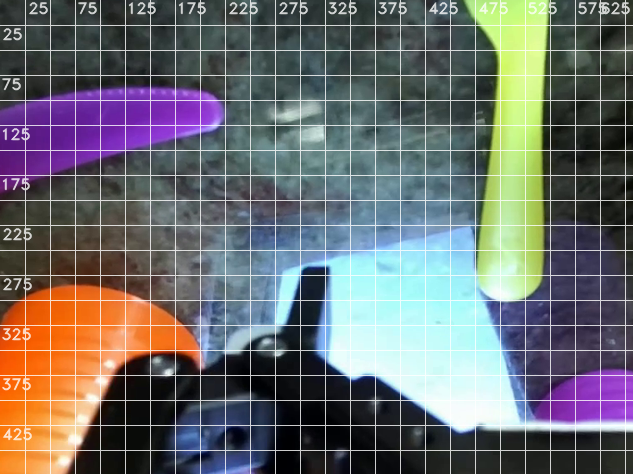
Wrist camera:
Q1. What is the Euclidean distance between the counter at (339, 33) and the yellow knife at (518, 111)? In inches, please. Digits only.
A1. 2.2

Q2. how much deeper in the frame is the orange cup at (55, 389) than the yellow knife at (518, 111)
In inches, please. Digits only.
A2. 1.1

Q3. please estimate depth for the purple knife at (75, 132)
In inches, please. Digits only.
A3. 7.3

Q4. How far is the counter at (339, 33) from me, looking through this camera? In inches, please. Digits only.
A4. 6.5

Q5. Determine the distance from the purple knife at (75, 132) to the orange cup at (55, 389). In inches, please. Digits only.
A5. 3.1

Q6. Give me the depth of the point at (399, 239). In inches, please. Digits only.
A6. 8.1

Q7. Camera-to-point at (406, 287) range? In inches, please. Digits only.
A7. 8.6

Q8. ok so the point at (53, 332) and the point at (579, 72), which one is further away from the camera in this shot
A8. point at (53, 332)

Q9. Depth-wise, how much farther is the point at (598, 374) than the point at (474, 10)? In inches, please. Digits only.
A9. 3.2

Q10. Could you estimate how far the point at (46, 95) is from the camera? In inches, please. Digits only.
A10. 7.2

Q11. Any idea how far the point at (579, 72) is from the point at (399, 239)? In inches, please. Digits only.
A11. 3.1

